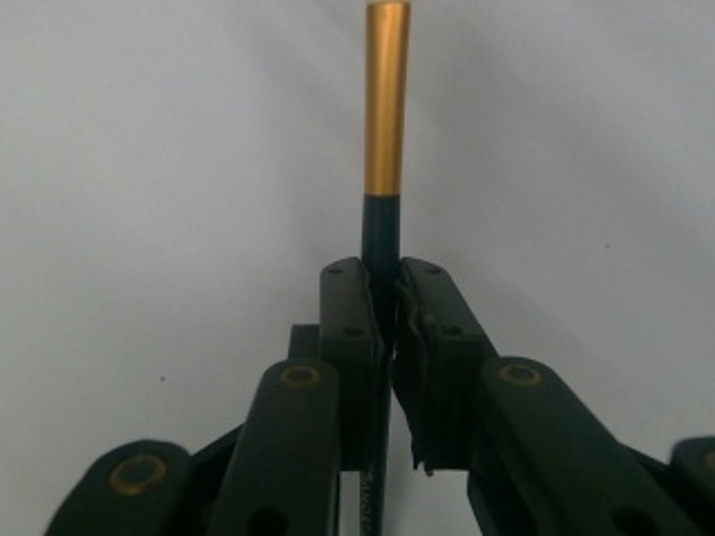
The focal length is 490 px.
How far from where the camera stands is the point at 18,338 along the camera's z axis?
13.0 cm

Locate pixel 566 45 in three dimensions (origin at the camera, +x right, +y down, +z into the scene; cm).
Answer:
(5.5, -5.9, 13.0)

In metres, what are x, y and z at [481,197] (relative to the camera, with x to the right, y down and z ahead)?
(0.033, -0.019, 0.132)

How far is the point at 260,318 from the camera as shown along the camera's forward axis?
13.2 centimetres

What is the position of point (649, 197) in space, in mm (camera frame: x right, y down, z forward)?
(78, -19, 133)

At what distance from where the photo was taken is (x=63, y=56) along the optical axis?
127 mm

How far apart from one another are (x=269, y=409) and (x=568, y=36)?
0.12 m

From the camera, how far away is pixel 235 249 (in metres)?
0.13

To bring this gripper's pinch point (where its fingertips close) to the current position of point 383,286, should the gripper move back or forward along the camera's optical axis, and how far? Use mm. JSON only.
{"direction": "back", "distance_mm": 23}

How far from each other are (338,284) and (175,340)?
0.221ft

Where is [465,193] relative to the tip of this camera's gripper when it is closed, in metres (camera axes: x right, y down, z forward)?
(0.025, -0.027, 0.019)

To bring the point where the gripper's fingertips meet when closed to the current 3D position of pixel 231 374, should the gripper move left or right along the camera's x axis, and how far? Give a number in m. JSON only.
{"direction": "left", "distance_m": 0.039}

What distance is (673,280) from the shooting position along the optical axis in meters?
0.13

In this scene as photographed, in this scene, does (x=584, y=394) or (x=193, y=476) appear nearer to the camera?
(x=193, y=476)

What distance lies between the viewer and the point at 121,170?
0.13 m

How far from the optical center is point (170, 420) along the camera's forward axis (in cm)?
13.2

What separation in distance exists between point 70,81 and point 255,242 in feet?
0.22

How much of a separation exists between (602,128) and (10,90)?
16.0 cm

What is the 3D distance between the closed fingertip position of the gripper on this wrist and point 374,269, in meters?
0.03

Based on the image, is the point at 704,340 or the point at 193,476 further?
the point at 704,340

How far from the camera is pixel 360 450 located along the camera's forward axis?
0.07m

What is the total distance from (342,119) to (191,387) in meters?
0.08

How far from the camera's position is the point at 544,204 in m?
0.13

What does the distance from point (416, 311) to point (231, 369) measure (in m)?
0.07

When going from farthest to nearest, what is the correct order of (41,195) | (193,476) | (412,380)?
(41,195) > (412,380) > (193,476)

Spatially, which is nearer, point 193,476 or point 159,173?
point 193,476

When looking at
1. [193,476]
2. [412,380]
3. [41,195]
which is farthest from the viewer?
[41,195]
